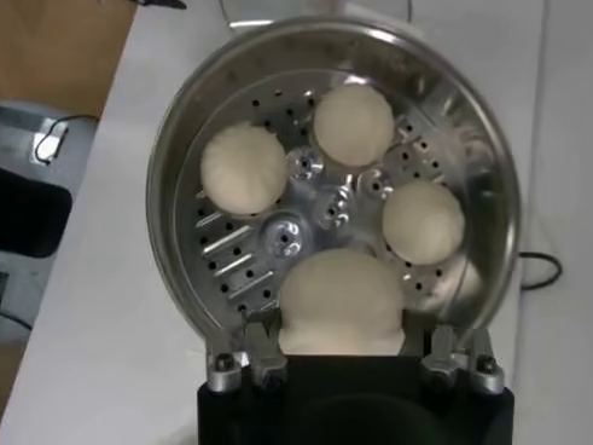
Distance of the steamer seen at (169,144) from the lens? 302 mm
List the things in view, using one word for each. Buns, steamer, gripper, table, cable, floor
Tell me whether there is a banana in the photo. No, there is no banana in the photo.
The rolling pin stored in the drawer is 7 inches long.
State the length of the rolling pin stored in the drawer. The rolling pin is 7 inches long.
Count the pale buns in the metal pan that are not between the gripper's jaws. There are three pale buns that are not between the jaws.
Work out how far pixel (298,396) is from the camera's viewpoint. 140 mm
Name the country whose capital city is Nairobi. Nairobi is the capital city of Kenya.
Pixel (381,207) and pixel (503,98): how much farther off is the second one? 204 mm
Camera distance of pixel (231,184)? 326 mm
